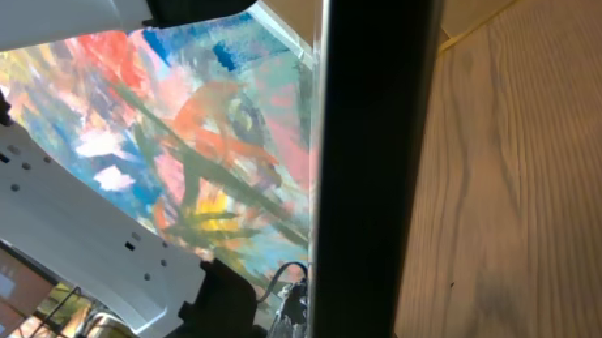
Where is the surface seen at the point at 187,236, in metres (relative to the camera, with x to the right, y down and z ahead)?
(-0.365, 0.219, 1.390)

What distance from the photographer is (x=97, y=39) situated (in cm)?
96.9

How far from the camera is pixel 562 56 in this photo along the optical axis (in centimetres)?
45.3

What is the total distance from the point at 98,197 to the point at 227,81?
63.9 cm

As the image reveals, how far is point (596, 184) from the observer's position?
1.045 ft

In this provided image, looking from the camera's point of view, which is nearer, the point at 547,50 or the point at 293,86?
the point at 547,50

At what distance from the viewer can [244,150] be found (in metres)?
1.058

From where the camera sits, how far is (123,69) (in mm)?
1006

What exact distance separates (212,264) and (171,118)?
76.0cm

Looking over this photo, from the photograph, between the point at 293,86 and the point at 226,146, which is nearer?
the point at 293,86

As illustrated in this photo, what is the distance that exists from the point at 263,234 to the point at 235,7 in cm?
110.2

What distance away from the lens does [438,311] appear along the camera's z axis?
36.6 cm

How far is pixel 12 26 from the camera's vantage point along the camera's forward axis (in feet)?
0.684

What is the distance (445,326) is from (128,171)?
1110 millimetres

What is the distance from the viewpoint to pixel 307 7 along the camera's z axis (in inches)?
29.62

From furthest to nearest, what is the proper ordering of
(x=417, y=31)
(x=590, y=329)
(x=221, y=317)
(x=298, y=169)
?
(x=298, y=169) > (x=221, y=317) > (x=590, y=329) > (x=417, y=31)

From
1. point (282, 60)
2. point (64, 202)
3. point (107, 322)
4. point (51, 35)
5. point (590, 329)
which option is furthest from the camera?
point (107, 322)

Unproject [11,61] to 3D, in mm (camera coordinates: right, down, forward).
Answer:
(-745, -276, 1105)

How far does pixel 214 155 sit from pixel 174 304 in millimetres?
795

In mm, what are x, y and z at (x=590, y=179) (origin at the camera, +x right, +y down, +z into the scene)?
(231, 8, 326)

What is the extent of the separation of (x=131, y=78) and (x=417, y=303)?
2.879 feet

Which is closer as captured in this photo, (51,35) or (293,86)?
(51,35)

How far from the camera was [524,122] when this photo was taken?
1.423ft
